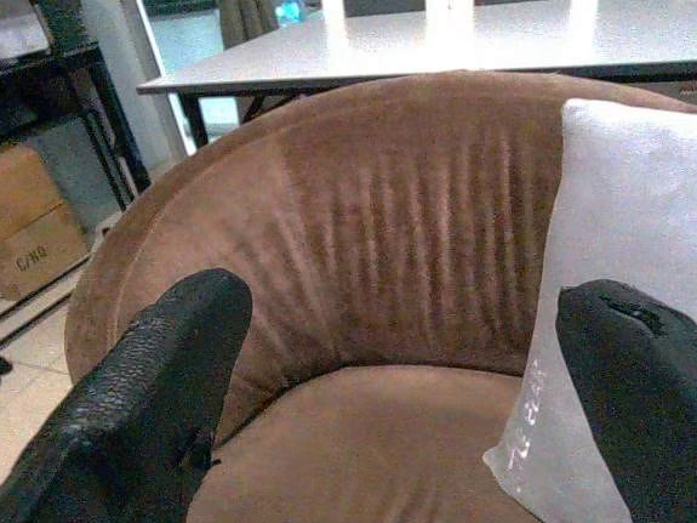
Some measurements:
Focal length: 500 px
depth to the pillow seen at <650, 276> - 35.3cm
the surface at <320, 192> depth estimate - 66.1cm
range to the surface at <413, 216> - 64.5cm
